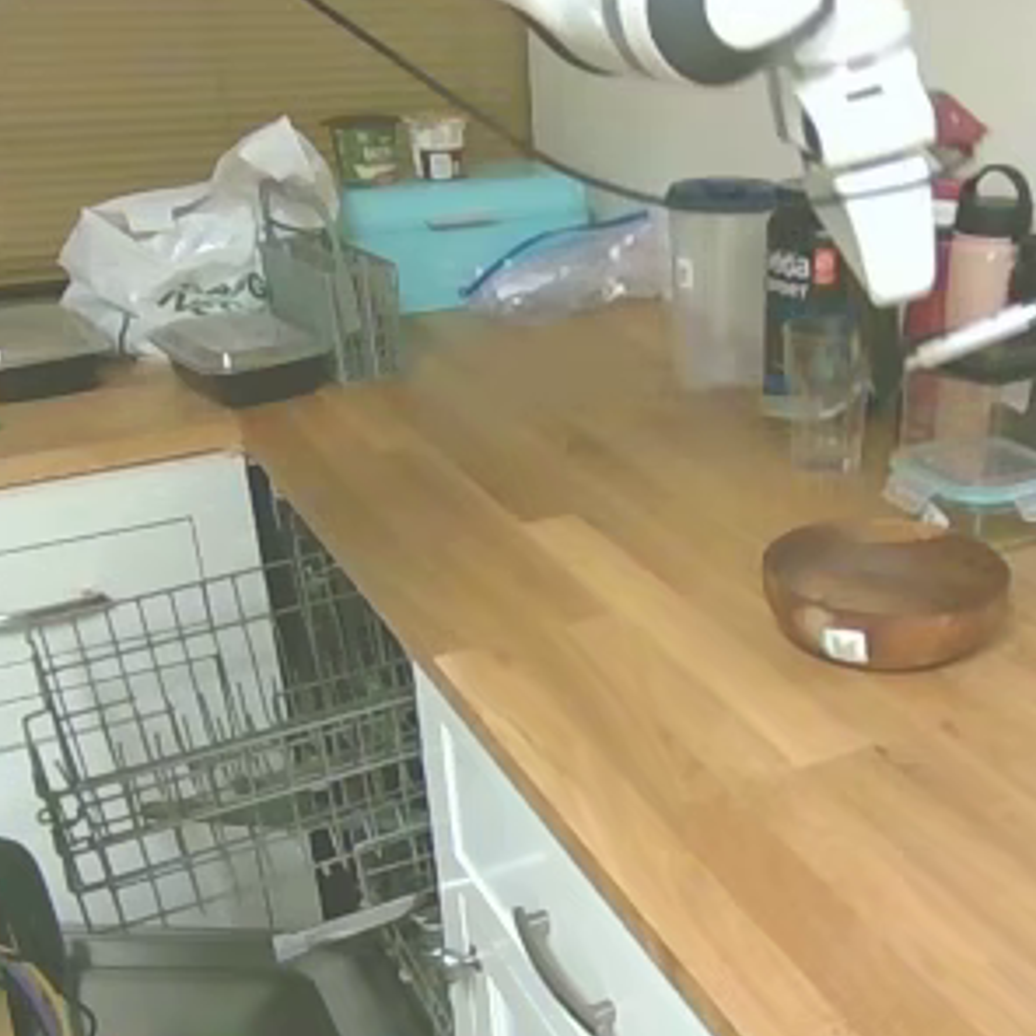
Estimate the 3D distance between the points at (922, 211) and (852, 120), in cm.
6.2
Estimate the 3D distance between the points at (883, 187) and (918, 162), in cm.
2.3
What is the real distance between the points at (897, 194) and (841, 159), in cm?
3.6
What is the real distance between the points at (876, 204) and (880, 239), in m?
0.019
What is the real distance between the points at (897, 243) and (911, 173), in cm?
3.7
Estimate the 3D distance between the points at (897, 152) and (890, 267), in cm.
6.0
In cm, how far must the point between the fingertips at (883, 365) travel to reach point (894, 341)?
2.4
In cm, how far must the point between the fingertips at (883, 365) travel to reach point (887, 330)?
3.2
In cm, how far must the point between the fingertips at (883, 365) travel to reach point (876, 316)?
4.4
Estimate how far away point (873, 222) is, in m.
0.749
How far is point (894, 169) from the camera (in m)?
0.739
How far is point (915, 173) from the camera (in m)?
0.740
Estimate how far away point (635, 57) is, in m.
0.727
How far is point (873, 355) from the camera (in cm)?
89.0
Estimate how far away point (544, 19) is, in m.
0.763
